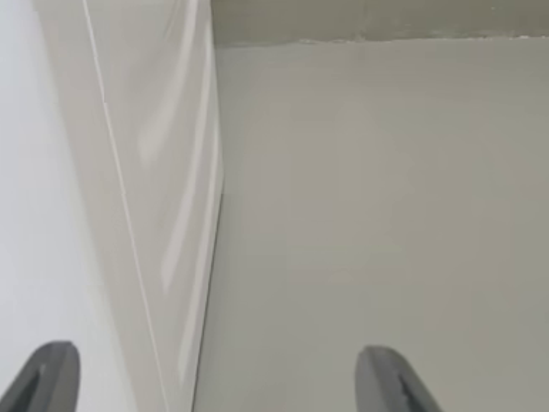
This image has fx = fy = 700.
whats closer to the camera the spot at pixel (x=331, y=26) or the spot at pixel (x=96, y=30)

spot at pixel (x=96, y=30)

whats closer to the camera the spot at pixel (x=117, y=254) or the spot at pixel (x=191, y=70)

spot at pixel (x=117, y=254)

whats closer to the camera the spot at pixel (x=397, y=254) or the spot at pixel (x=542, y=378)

spot at pixel (x=542, y=378)

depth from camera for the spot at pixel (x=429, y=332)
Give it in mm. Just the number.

594

